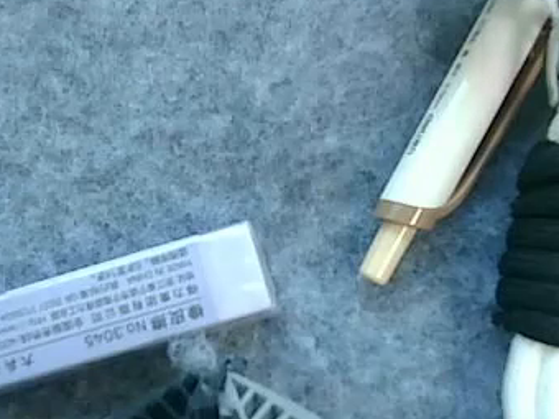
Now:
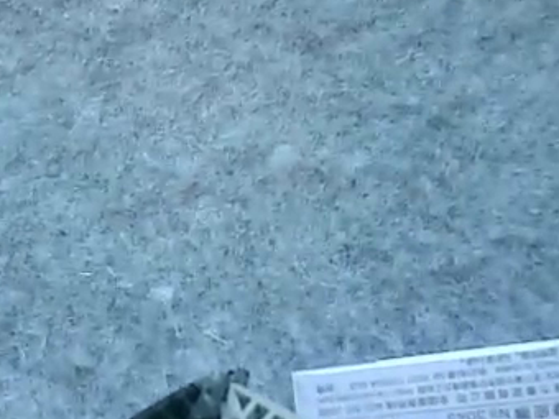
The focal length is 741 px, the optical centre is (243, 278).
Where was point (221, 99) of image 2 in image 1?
out of view
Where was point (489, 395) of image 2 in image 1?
[123, 309]
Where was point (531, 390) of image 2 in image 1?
[165, 296]
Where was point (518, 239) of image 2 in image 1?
[158, 132]
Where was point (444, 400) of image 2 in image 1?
[79, 322]
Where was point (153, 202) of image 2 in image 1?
out of view
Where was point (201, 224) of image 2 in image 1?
out of view
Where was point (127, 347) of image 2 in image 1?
out of view
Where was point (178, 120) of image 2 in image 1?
out of view
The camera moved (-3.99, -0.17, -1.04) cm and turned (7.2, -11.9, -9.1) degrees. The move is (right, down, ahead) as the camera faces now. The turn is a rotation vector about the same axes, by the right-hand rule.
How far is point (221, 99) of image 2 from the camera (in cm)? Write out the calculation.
In image 1: out of view, so can't triangulate
Depth ≈ 18.0 cm
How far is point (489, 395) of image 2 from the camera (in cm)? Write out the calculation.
In image 1: (123, 309)
Lens distortion: small
Without the rotation = (123, 309) rotated by (-7.2, 11.9, 9.1) degrees = (266, 395)
Disparity in x = 266 - 489 = -223 px
Pixels from centre = 266 - 243 = 23 px
Depth = (focal length * move right - pixels from centre * move ahead) / disparity = (741 * (-3.99) - 23 * (-1.04)) / (-223) = (-2956.59 - (-23.92)) / (-223) = -2932.67 / (-223) = 13.2 cm
